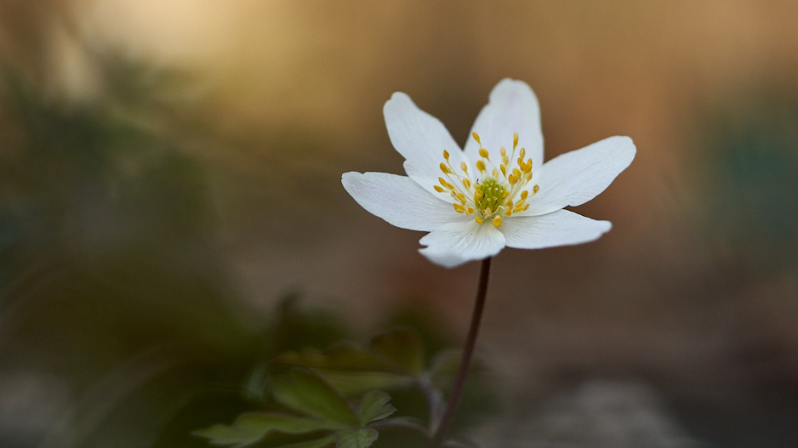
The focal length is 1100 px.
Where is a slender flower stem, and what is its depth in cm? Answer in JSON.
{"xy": [445, 417], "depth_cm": 11.2}
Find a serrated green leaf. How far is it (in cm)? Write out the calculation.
Location: (258, 428)
Endpoints: (195, 435), (333, 427)
Size in pixels = sqrt((333 - 195)^2 + (435 - 427)^2) = 138 px
Real size: about 1.5 cm
Depth = focal length * real size / size in pixels = 1100 * 1.5 / 138 = 12.0 cm
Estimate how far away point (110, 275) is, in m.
0.169
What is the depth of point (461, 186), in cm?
12.8
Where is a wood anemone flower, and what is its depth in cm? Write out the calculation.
Location: (487, 180)
Endpoints: (341, 178), (622, 171)
Size in pixels = sqrt((622 - 341)^2 + (178 - 171)^2) = 281 px
Real size: about 3.2 cm
Depth = focal length * real size / size in pixels = 1100 * 3.2 / 281 = 12.5 cm
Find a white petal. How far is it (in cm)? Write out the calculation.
Location: (400, 201)
Endpoints: (341, 178), (471, 220)
Size in pixels = sqrt((471 - 341)^2 + (220 - 178)^2) = 137 px
Real size: about 1.5 cm
Depth = focal length * real size / size in pixels = 1100 * 1.5 / 137 = 12.0 cm
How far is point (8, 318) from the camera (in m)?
0.158
